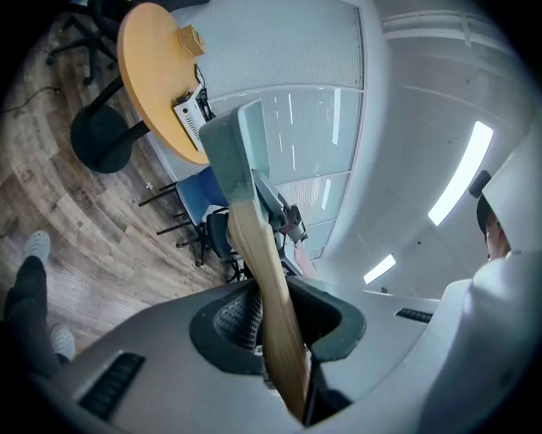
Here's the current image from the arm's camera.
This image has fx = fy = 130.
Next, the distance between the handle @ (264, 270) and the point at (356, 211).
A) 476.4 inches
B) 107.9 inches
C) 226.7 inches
B)
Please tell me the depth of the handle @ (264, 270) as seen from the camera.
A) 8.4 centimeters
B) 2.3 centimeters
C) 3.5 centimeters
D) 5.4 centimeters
A)
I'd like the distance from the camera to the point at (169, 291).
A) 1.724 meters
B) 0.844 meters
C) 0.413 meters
B)
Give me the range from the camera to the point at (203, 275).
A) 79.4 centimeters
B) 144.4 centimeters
B)
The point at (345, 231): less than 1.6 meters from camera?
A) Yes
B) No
B)
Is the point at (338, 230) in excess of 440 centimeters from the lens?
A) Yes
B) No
B)
